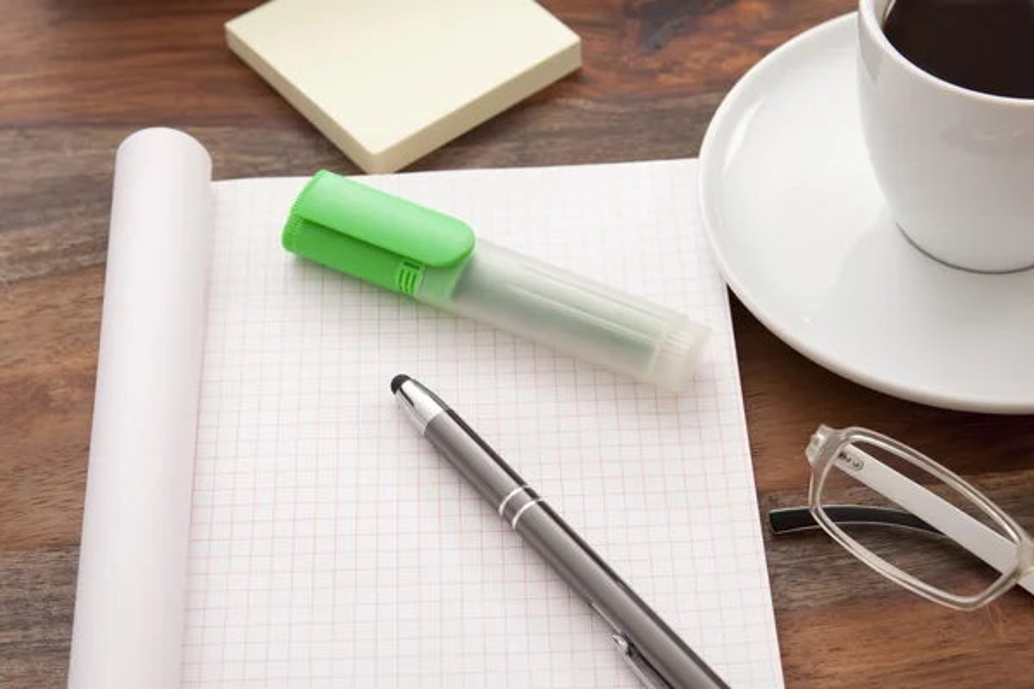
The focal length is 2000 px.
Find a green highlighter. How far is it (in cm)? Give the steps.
Location: (490, 281)
Edges: (293, 205), (697, 360)
Apparent span = √((697 − 293)² + (360 − 205)²) = 433 px
Physical span ≈ 10.8 cm
Distance = focal length × physical span / apparent span = 2000 × 10.8 / 433 = 49.9 cm
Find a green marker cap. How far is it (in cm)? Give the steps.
Location: (373, 233)
Edges: (290, 214), (469, 254)
Apparent span = √((469 − 290)² + (254 − 214)²) = 183 px
Physical span ≈ 4.6 cm
Distance = focal length × physical span / apparent span = 2000 × 4.6 / 183 = 50.3 cm
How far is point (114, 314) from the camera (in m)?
0.492
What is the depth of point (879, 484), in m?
0.464
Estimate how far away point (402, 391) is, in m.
0.481
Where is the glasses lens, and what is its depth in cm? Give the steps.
Location: (914, 519)
Edges: (829, 467), (1002, 572)
Apparent span = √((1002 − 829)² + (572 − 467)²) = 202 px
Physical span ≈ 4.7 cm
Distance = focal length × physical span / apparent span = 2000 × 4.7 / 202 = 46.5 cm
